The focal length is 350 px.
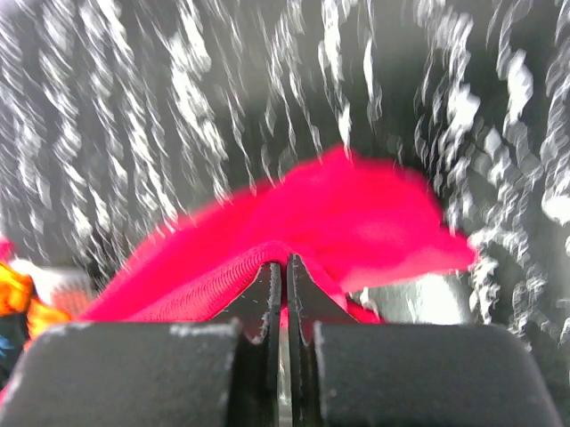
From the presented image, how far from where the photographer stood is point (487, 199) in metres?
0.365

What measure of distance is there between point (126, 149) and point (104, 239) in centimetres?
16.1

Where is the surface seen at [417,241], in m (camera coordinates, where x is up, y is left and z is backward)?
(-0.026, -0.136, -0.369)

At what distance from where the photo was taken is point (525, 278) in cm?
35.9

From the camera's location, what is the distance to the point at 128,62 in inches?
20.82

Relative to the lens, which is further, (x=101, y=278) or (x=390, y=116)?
(x=101, y=278)

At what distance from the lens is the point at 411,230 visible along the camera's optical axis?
371 millimetres

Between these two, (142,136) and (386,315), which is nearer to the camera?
(386,315)

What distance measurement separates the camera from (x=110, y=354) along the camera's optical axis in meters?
0.033

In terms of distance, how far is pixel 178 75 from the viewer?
497mm

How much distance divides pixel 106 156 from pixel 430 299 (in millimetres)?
527

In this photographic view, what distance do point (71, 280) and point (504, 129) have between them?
0.647m

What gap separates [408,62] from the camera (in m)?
0.381

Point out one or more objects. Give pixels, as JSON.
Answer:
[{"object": "ribbed hem", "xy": [214, 285]}]

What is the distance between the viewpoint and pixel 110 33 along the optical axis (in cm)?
53.6

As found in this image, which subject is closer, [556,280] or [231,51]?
[556,280]

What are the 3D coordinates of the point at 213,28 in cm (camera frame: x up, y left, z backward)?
(25.6, 10.2, -46.7)

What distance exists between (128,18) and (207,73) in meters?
0.170
